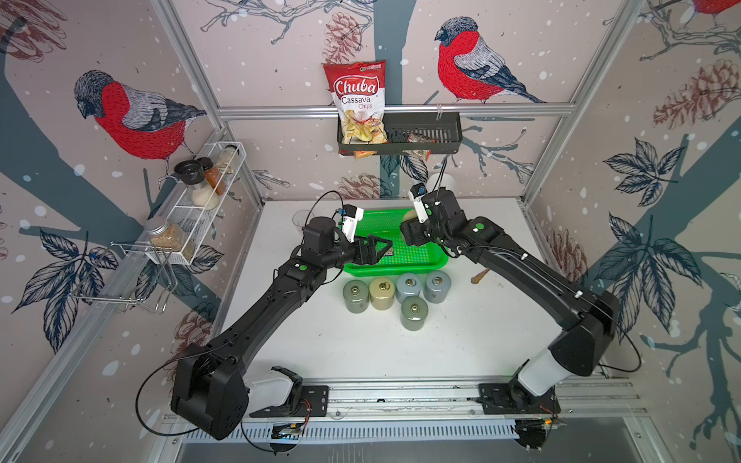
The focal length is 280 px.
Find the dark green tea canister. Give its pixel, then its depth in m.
(356, 292), 0.848 m
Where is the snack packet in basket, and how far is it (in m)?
(413, 138), 0.925 m
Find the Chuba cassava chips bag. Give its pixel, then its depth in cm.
(363, 121), 87.5 cm
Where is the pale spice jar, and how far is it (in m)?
(226, 161), 0.851 m
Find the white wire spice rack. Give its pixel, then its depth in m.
(225, 159), 0.854 m
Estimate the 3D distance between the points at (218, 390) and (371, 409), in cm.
47.5
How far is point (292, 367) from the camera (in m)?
0.80
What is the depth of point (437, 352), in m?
0.83
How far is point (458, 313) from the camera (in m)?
0.91
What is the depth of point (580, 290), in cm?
44.6
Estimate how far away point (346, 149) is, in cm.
90.4
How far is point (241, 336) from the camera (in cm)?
44.4
